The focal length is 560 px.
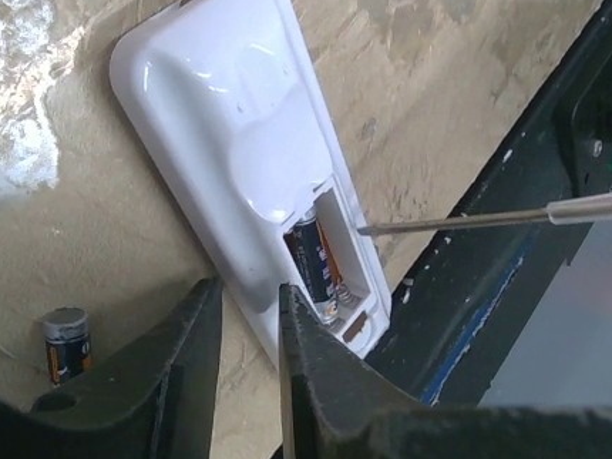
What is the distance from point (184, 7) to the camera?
4.61 inches

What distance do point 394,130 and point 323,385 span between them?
0.14 m

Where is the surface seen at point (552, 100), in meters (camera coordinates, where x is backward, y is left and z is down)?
(-0.289, -0.127, -0.067)

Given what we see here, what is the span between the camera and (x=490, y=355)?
0.990ft

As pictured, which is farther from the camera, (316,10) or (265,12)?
(316,10)

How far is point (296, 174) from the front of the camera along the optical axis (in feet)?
0.47

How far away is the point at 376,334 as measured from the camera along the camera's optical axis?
189 mm

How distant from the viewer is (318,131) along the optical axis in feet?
0.47

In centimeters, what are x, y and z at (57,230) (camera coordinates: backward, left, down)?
(-12.2, 5.6, 0.0)

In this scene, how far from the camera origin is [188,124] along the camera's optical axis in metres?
0.12

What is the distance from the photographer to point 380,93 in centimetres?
19.2

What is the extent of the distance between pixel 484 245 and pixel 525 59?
9.0 cm

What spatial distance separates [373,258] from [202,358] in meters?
0.09

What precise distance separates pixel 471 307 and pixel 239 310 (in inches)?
5.73

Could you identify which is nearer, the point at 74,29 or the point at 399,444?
the point at 399,444

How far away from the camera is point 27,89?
0.11 m

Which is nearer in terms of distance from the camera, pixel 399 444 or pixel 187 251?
pixel 399 444

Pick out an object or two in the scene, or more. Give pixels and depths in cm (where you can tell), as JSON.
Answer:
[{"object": "white remote control", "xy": [235, 129], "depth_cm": 12.4}, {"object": "batteries", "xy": [310, 268], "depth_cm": 15.9}, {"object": "screwdriver", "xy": [484, 221]}]
